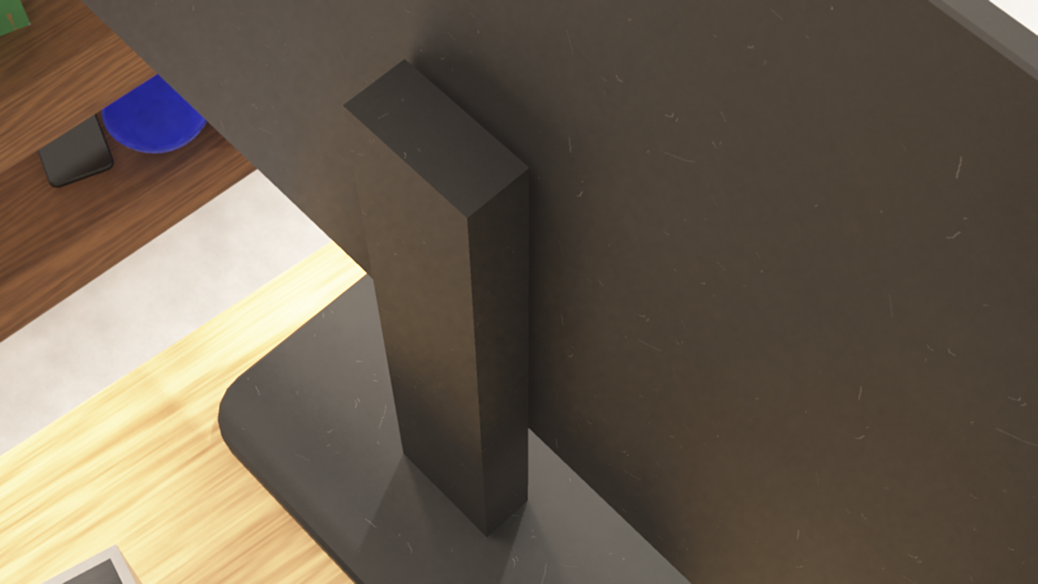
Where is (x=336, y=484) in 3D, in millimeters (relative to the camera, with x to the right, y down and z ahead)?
(-81, 86, 709)

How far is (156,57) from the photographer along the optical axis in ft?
2.323

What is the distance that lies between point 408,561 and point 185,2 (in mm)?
254

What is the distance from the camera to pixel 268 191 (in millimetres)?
1816

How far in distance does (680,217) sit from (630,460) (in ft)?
0.569

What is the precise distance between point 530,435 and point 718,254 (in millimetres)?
318

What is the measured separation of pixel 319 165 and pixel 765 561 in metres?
0.234

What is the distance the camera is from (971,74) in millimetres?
291

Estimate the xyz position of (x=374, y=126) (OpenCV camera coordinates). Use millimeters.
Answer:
(-43, -50, 475)

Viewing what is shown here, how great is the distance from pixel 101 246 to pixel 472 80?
1382mm

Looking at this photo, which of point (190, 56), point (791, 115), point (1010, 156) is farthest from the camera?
point (190, 56)

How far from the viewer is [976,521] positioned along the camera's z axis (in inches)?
15.78

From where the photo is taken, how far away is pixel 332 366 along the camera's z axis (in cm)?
73.7

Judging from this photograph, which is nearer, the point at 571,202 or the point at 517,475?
the point at 571,202

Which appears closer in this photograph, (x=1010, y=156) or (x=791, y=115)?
(x=1010, y=156)

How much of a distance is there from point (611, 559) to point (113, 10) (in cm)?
32.9

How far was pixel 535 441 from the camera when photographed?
2.359ft

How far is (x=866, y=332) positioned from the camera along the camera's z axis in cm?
38.2

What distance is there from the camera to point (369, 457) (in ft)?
2.347

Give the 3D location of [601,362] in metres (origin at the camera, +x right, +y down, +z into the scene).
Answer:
(0.027, 0.024, 0.531)

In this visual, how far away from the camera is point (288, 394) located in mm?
731

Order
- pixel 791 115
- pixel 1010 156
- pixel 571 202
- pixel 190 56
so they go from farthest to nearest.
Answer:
pixel 190 56
pixel 571 202
pixel 791 115
pixel 1010 156

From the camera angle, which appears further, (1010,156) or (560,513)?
(560,513)
